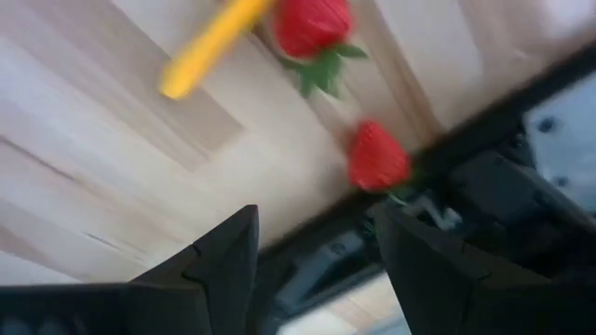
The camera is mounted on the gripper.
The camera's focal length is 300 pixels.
In the direction the fingers point, how far is the red strawberry @ (x=379, y=167) ahead of the jaws in m? Round it. Reply in plain English.
The approach-axis offset between the TCP and the red strawberry @ (x=379, y=167) is 0.05 meters.

The yellow stick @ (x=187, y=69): lateral and vertical shift needed to align the TCP in m? Round it. Reply in plain English.
The sideways and vertical offset from the gripper's axis to the yellow stick is 0.06 meters to the left and 0.05 meters up.

Would a 0.03 meters advance of the TCP along its approach vector fall short of the yellow stick?
Yes.

is the red strawberry @ (x=379, y=167) left of the jaws
No.

